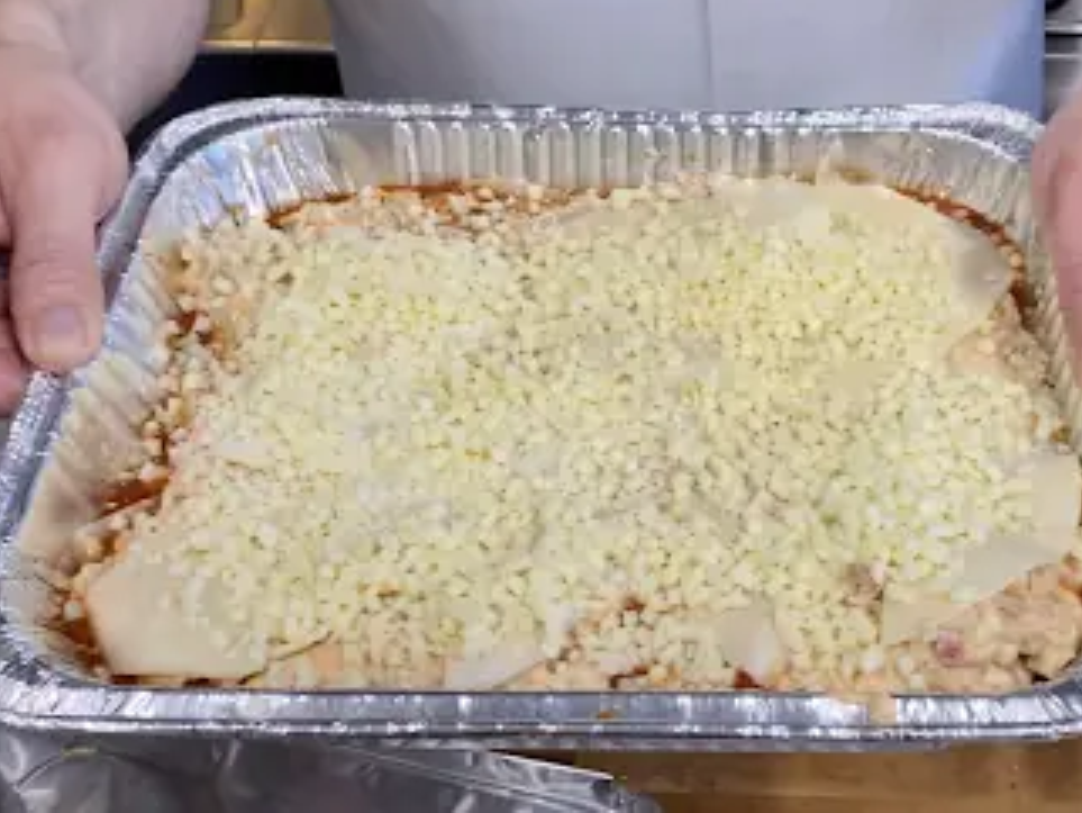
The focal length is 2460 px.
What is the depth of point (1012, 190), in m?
0.782
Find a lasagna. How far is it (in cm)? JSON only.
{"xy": [598, 450], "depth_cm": 71.2}
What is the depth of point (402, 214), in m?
0.793
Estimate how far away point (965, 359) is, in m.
0.736
